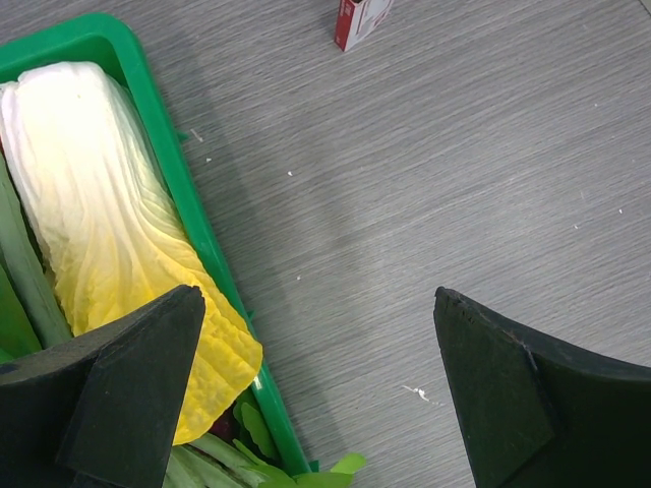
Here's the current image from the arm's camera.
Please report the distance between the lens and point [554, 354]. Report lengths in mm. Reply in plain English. Point [554, 354] lies at roughly 83 millimetres from the camera.
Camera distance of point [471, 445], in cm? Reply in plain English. The camera sees point [471, 445] at a depth of 11.4 centimetres.
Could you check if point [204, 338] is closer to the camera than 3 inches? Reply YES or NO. NO
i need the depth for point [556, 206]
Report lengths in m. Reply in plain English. The camera sees point [556, 206] at a depth of 0.285 metres.
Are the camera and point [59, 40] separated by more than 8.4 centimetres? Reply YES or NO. YES
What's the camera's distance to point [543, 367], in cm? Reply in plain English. Point [543, 367] lies at roughly 7.8 centimetres from the camera.
